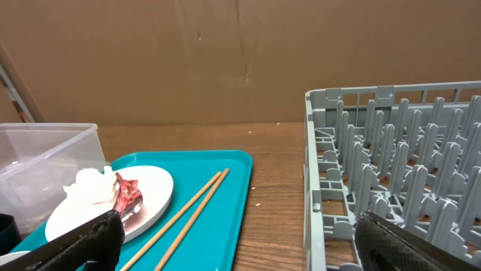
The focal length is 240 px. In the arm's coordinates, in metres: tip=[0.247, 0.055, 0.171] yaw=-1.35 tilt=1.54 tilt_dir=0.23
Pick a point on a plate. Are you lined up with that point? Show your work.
Plate: pixel (69, 217)
Going straight down, the gripper lands: below the image
Gap right in the image ≈ -0.291 m
Gap up in the image ≈ 0.208 m
Image right, in the arm's axes = (cos(yaw), sin(yaw)) = (cos(-1.35), sin(-1.35)) = (0.219, -0.976)
Image up, in the arm's axes = (-sin(yaw), cos(yaw)) = (0.976, 0.219)
Move = gap right · image right + gap up · image up = -0.291 · (0.219, -0.976) + 0.208 · (0.976, 0.219) = (0.139, 0.330) m
Goal = tip + move = (0.247, 0.055) + (0.139, 0.330) = (0.386, 0.385) m
Length of the move = √(0.139² + 0.330²) = 0.358 m
Lined up (within 0.02 m)? 0.358 ≥ 0.02, so no
